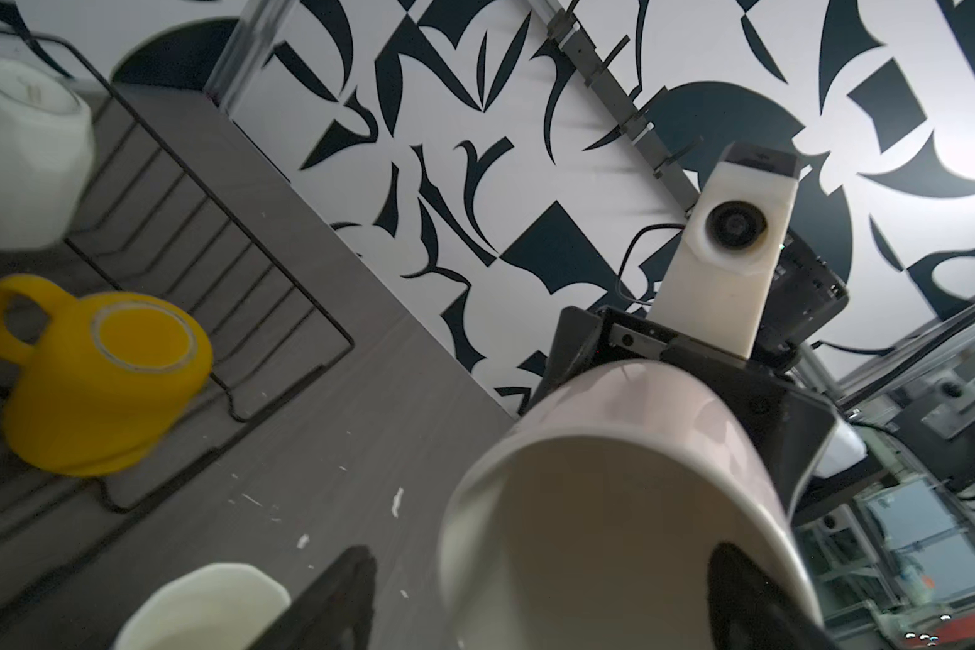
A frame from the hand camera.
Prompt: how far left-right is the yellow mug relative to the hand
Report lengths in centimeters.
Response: 24.2 to the left

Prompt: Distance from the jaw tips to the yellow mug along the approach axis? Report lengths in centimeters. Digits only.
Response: 15.2

